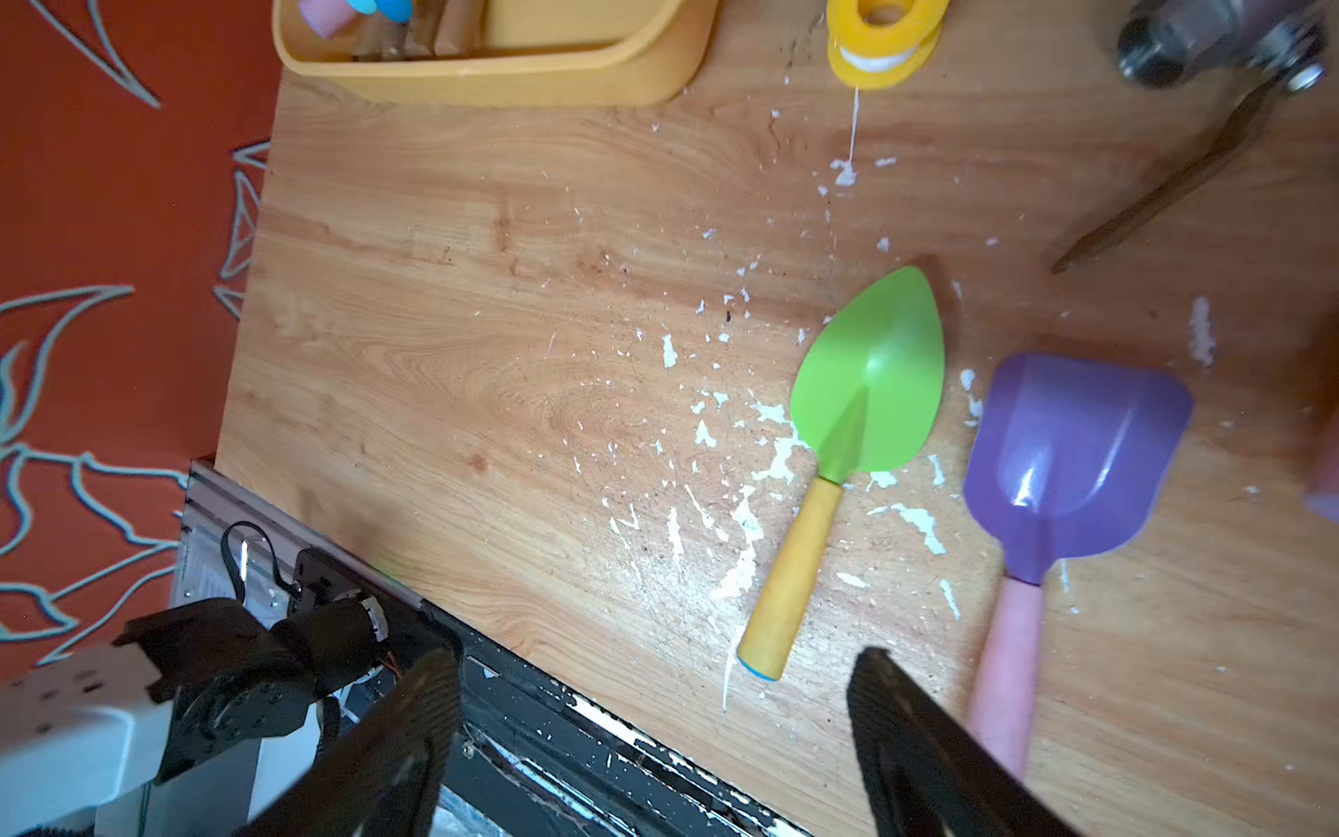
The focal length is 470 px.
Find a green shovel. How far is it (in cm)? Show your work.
Location: (867, 390)
Edge pixels: (756, 604), (927, 283)
Apparent size = sqrt((927 - 756)**2 + (604 - 283)**2) = 364 px
Actual size ~ 18.2 cm
Depth = focal length * actual size / apparent size = 470 * 18.2 / 364 = 23.5 cm
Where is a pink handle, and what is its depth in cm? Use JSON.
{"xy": [1001, 704], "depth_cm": 21.6}
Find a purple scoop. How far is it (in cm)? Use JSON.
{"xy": [1081, 423], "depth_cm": 21.7}
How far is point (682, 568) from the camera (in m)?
0.30
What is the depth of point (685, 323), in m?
0.30
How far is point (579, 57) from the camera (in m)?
0.25
